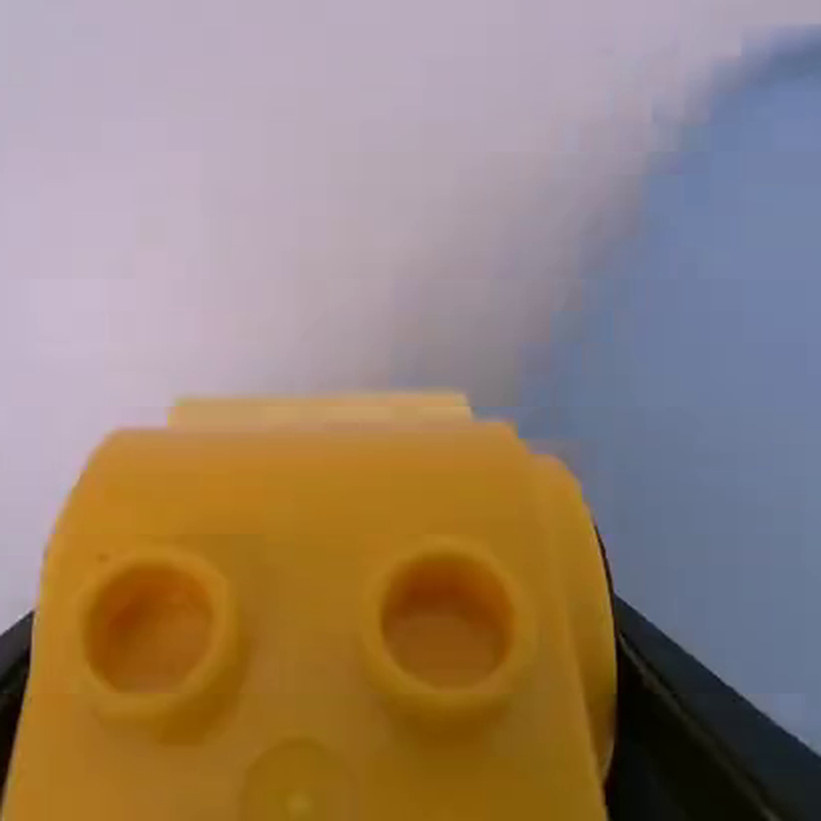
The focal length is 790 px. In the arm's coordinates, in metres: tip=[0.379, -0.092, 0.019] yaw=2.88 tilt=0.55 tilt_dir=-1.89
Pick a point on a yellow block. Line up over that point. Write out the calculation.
Yellow block: at (309, 724)
Where the gripper would land: (335, 638)
Offset right in the picture: about -0.003 m
Offset up in the picture: about 0.004 m
Picture right, in the arm's axes = (cos(yaw), sin(yaw)) = (cos(2.88), sin(2.88)) = (-0.966, 0.259)
Picture up, in the arm's axes = (-sin(yaw), cos(yaw)) = (-0.259, -0.966)
Move = offset right * picture right + offset up * picture up = -0.003 * (-0.966, 0.259) + 0.004 * (-0.259, -0.966) = (0.002, -0.005) m
Goal = tip + move = (0.379, -0.092) + (0.002, -0.005) = (0.381, -0.097) m
Length of the move = sqrt(0.002^2 + (-0.005)^2) = 0.005 m
Already lined up (within 0.02 m)? 0.005 < 0.02, so yes
